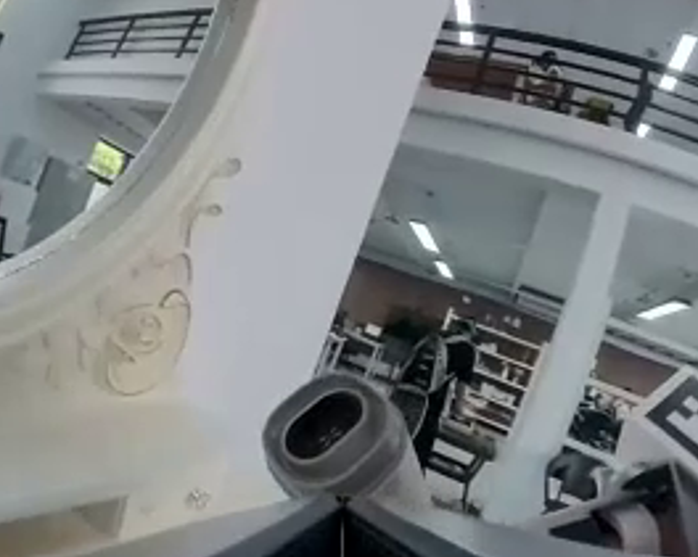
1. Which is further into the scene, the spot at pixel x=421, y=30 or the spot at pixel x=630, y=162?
spot at pixel x=630, y=162
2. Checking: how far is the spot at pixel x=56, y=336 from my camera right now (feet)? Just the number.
1.0
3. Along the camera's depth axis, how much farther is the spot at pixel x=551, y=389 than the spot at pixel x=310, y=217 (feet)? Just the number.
5.1
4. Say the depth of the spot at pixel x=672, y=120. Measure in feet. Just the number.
8.8
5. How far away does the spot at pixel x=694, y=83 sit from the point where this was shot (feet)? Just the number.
8.3
